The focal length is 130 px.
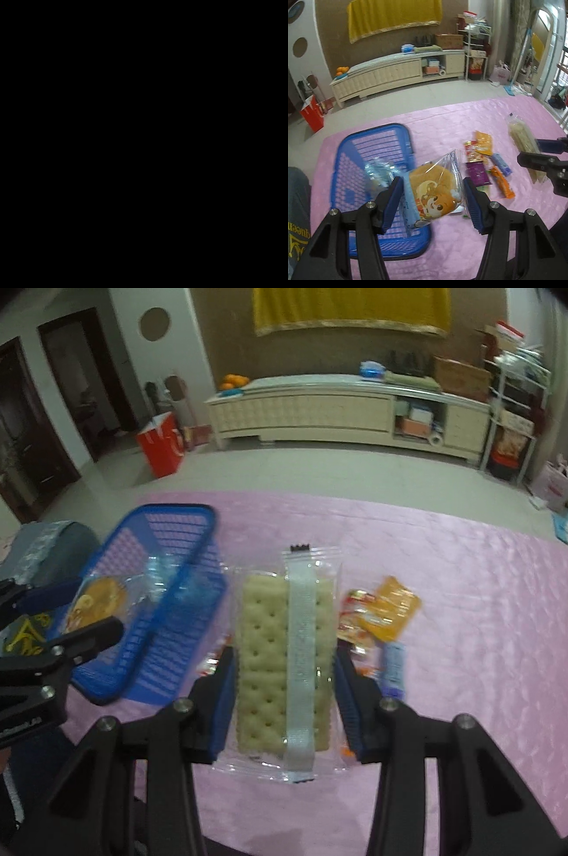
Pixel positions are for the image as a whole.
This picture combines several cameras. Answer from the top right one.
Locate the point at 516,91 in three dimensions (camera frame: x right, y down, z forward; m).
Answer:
(1.219, -0.686, 1.445)

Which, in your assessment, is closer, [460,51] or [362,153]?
[362,153]

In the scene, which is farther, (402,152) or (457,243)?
(402,152)

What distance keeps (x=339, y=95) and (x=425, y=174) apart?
5.685ft

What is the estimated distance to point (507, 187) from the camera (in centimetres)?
27.9

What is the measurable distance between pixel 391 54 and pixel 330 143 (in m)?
1.441

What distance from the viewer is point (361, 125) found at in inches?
19.59

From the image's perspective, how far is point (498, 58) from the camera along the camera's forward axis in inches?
55.71

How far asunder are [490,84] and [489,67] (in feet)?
0.900

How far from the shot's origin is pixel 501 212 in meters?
0.061

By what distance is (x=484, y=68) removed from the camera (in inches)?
60.58

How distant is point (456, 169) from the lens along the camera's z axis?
12.5 cm

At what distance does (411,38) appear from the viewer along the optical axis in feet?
4.477

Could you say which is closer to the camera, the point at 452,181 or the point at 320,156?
the point at 452,181

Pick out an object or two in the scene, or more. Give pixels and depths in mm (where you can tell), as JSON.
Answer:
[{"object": "orange stick", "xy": [503, 183], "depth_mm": 288}, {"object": "purple pack", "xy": [478, 174], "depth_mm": 311}, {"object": "red pack", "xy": [475, 155], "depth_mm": 362}, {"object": "clear packet", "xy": [380, 172]}, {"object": "clear-wrapped round cake pack", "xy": [436, 189]}, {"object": "pink tablecloth", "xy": [447, 120], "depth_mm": 477}]

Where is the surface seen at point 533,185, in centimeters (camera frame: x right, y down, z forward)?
(31.3, 13.4, 28.4)

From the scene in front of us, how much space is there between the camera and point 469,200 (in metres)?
0.089
